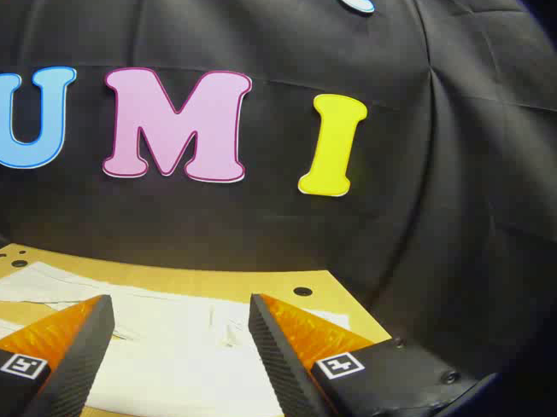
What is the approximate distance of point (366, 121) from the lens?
728 mm

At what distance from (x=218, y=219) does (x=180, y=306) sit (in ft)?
0.918

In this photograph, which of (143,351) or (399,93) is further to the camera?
(399,93)

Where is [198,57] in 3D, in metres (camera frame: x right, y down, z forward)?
(-0.162, -0.408, 0.543)

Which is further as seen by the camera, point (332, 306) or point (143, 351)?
point (332, 306)

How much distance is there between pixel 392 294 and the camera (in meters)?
0.847

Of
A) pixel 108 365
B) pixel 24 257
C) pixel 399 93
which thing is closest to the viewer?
pixel 108 365

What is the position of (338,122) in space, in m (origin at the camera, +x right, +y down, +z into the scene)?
(0.176, -0.249, 0.702)

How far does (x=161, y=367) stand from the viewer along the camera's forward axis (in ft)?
1.184

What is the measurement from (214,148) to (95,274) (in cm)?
49.5

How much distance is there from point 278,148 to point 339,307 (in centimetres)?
49.5

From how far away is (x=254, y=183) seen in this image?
0.708 meters

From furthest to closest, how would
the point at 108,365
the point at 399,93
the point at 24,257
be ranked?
the point at 399,93, the point at 24,257, the point at 108,365

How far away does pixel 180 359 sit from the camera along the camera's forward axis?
1.292 feet

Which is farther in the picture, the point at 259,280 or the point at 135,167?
the point at 259,280

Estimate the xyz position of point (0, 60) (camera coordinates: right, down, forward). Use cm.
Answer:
(-71.1, -46.8, 34.3)

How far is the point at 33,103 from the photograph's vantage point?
1.451 ft

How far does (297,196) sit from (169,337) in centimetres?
50.6

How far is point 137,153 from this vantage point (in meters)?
0.592

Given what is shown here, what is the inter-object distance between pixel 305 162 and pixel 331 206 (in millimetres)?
171

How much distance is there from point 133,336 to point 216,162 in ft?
1.602

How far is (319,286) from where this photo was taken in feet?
2.599

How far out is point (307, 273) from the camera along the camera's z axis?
2.851 feet
